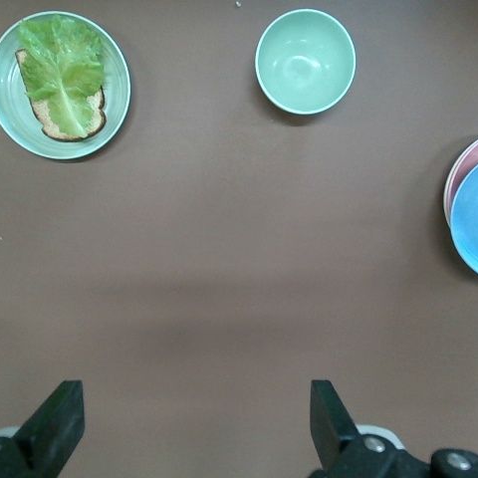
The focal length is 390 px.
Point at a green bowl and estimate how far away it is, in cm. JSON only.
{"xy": [305, 60], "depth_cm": 55.1}
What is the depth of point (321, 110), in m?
0.52
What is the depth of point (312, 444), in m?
0.64
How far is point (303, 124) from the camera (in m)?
0.57
